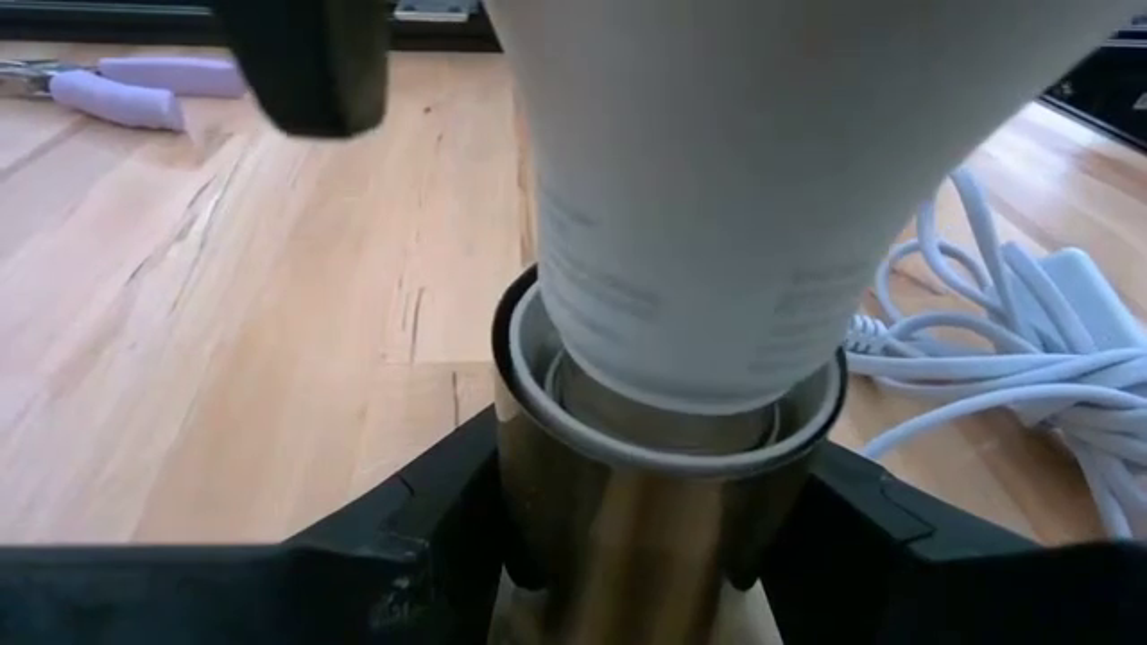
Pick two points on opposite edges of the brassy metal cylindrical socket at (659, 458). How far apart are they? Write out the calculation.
True size ≈ 3.9 cm
Edges: (498, 457), (808, 459)
Size in the image = √((808 - 498)² + (459 - 457)²) = 310 px
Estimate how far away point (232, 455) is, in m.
0.142
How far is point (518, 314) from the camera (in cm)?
7.4
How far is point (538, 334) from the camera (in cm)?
7.4
